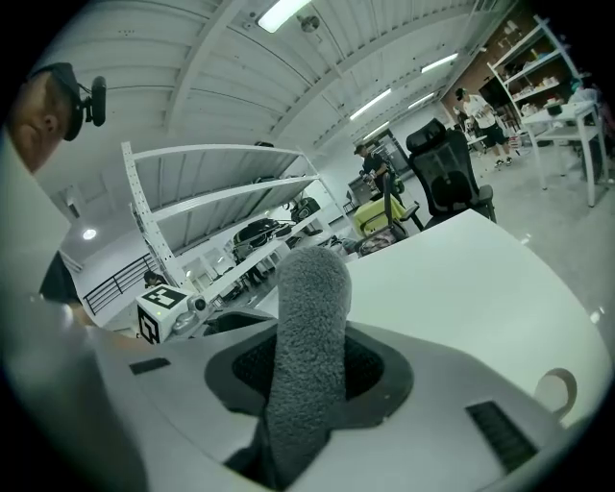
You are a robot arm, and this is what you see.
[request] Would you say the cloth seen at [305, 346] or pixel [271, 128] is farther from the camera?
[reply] Pixel [271, 128]
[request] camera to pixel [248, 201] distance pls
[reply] 118.2 centimeters
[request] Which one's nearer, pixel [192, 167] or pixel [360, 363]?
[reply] Pixel [360, 363]
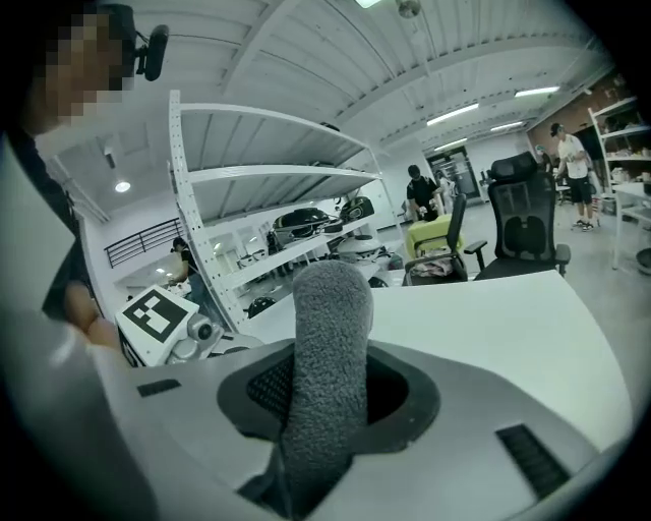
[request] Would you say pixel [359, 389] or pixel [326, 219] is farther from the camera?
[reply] Pixel [326, 219]
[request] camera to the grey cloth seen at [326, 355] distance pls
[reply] 6.3 centimeters
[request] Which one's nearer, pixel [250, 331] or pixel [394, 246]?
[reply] Pixel [250, 331]
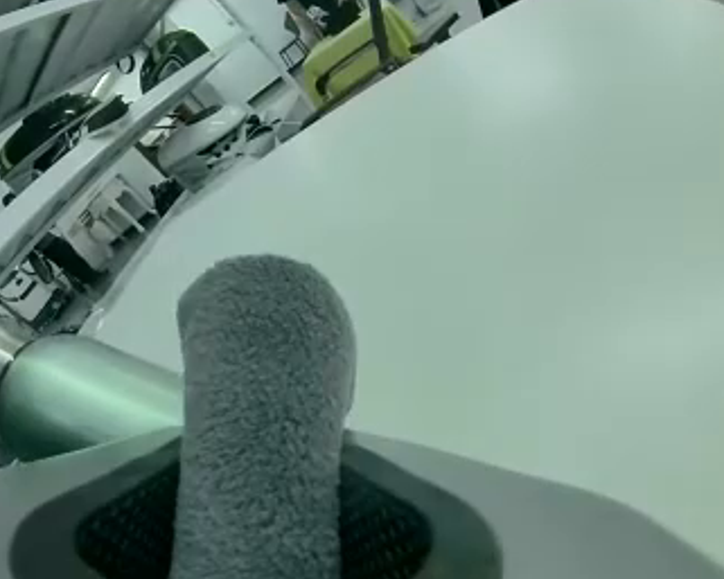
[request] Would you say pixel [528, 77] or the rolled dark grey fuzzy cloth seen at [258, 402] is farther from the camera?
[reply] Pixel [528, 77]
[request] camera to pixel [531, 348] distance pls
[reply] 13.1 centimeters
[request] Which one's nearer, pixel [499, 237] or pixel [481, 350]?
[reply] Pixel [481, 350]
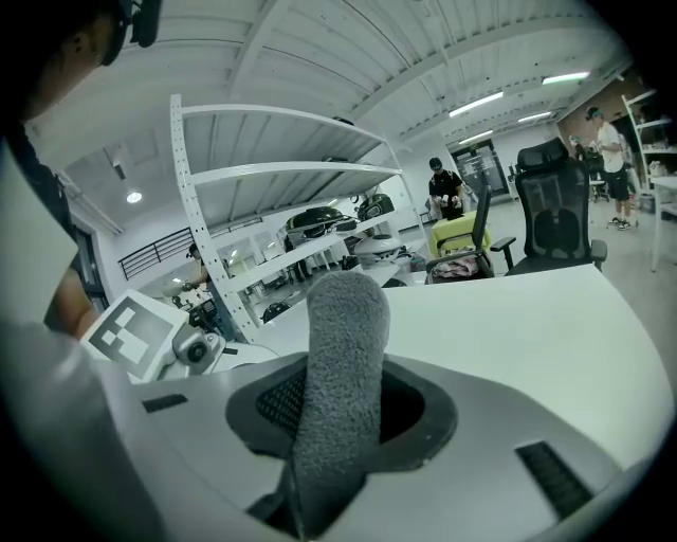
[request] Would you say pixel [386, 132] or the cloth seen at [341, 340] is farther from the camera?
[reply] Pixel [386, 132]
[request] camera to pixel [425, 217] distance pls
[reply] 475.3 centimeters
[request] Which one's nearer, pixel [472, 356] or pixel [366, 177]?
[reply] Pixel [472, 356]
